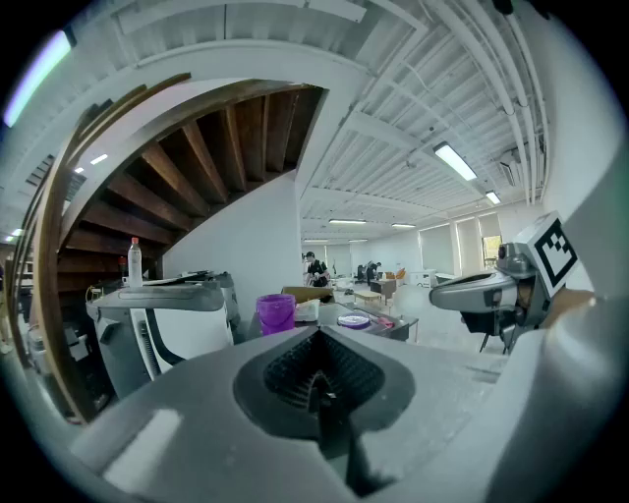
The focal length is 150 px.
[request] depth of the spot at pixel column 257, row 152
I need it in m.
[reply] about 1.21 m
[request] Camera distance of the bucket at column 275, row 312 (m)?
[reply] about 0.53 m
[request] From this vantage point, how far off is the spot at pixel column 431, row 201 (m)?
[reply] about 3.30 m
[request] I'd like to know the distance between the spot at pixel column 257, row 152 and the bucket at column 275, row 312. I need it in m.
[reply] about 1.42 m
[request] Between the spot at pixel column 339, row 220 and the spot at pixel column 266, row 199, what's closest to the camera?
[reply] the spot at pixel column 266, row 199
[request] Depth of the spot at pixel column 387, row 130 from the viewer (m)?
[reply] about 1.18 m
[request] If I'm looking through this camera, how far away is the spot at pixel column 256, row 326 (m)?
[reply] about 0.66 m
[request] Distance from camera to the spot at pixel column 308, row 127: does it exceed 0.5 m?
[reply] yes
